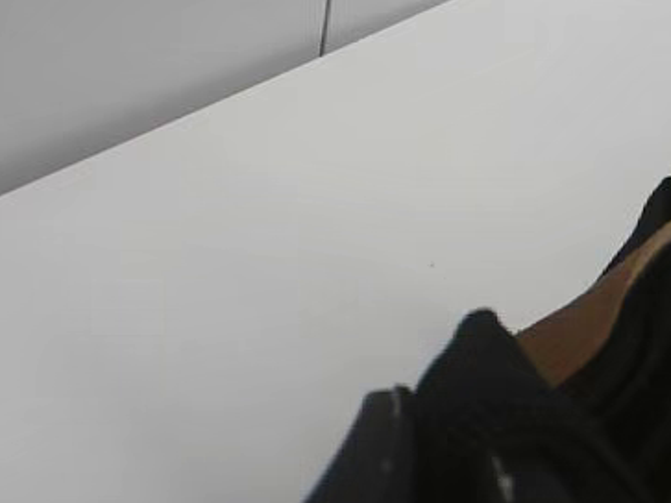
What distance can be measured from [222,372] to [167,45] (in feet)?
0.661

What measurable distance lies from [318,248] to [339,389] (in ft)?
0.262

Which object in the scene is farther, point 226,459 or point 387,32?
point 387,32

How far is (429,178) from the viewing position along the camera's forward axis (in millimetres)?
493

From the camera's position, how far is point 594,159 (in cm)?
52.7

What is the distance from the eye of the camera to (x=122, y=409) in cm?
37.4

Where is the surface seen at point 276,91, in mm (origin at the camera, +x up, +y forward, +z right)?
(91, 520, -33)

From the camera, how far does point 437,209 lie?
0.477 m

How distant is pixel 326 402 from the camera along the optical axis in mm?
391

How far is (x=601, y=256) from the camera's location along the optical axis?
1.556 feet

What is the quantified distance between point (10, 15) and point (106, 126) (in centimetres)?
9.0

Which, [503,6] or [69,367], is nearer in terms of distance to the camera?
[69,367]

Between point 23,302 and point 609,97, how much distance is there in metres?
0.373

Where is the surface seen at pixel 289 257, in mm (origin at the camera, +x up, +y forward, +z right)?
(-3, 439, -22)

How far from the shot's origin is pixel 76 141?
497 mm

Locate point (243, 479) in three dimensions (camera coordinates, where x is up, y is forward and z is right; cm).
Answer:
(-8.9, 36.3, -3.5)

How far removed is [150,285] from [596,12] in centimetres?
40.0

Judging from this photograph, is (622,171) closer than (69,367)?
No

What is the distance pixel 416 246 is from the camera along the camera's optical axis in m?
0.458

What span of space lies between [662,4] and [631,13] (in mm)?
36

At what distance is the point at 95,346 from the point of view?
39.0 centimetres
